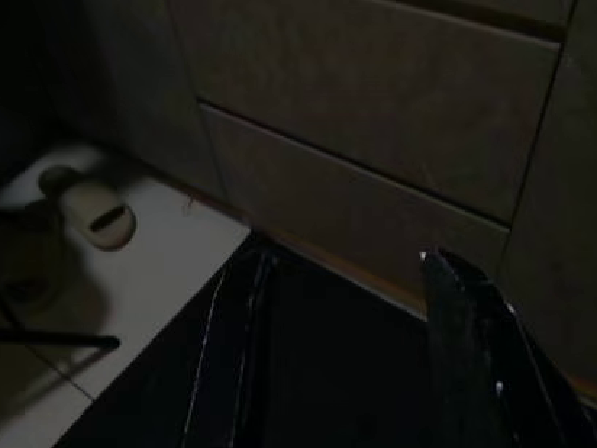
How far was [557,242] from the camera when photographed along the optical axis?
0.605 m

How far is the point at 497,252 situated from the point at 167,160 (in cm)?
60.5

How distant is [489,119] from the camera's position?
1.783 ft

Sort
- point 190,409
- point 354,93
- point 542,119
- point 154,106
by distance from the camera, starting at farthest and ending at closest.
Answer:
1. point 154,106
2. point 354,93
3. point 542,119
4. point 190,409

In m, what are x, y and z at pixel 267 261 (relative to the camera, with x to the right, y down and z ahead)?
(-0.005, 0.006, 0.104)

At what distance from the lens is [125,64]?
883mm

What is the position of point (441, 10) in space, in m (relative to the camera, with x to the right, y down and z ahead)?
(0.121, -0.180, 0.489)

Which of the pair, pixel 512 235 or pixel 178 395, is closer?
pixel 178 395

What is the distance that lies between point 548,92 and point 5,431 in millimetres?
885

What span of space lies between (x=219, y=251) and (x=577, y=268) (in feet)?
2.027

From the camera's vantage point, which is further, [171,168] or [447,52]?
[171,168]

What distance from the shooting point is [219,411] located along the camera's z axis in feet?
0.226

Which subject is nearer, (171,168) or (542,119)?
(542,119)

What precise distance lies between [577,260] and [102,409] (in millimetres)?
700

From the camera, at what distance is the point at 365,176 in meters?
0.720

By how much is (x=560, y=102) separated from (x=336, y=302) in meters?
0.525

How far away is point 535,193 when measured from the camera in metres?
0.575

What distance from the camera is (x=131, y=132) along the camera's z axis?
104.8cm

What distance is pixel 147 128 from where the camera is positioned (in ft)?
3.254

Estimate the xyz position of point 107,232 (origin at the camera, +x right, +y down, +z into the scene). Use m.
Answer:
(-0.347, 0.014, 1.081)

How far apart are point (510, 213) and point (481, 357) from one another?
1.888 feet

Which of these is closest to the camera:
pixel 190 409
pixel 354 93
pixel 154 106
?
pixel 190 409

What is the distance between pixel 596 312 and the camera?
2.134 feet
